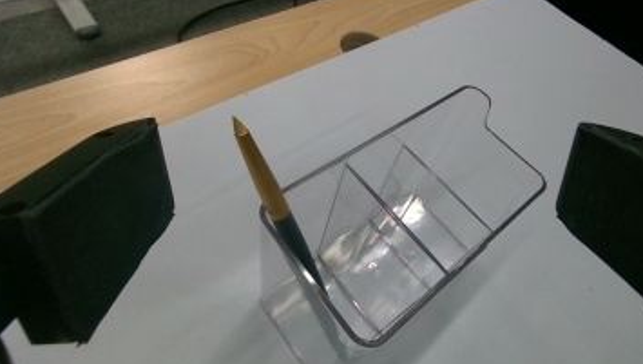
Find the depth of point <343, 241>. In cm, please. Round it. About 22 cm from the camera.
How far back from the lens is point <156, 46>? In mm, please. About 1261 mm from the camera.
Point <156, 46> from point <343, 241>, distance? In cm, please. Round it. ~126 cm
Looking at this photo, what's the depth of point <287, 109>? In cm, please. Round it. About 30 cm.
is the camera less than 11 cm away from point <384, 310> no
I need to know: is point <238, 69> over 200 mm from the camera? yes
